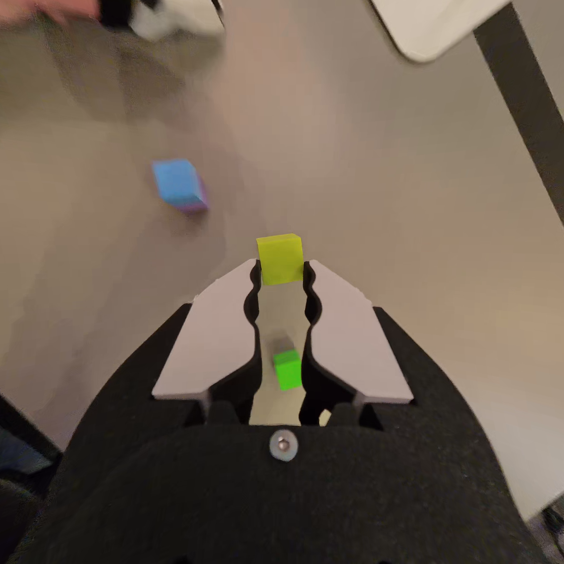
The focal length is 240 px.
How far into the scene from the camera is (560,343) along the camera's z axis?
278 mm

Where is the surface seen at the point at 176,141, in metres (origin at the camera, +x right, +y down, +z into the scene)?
(-0.096, -0.128, 0.216)

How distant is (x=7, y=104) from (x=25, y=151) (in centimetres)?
3.8

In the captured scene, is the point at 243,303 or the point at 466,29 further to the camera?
the point at 466,29

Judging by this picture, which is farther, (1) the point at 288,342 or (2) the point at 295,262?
(1) the point at 288,342

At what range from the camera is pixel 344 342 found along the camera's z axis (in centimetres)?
7.8

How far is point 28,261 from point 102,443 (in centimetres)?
25.8

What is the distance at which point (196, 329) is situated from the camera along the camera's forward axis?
8.1cm

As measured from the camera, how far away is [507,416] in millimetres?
283

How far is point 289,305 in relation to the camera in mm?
245

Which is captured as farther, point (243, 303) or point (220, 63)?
point (220, 63)

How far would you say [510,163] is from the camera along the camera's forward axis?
0.247 meters

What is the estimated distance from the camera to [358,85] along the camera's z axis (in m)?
0.225

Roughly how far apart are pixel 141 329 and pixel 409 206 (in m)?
0.297

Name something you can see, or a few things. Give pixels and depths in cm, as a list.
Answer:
- yellow-green foam cube (280, 259): 13.5 cm
- dark strip (525, 122): 24.3 cm
- green cube (287, 369): 22.6 cm

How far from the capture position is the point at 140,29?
0.603 ft

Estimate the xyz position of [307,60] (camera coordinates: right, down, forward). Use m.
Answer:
(0.023, -0.204, 0.218)

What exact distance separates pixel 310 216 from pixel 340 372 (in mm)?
191
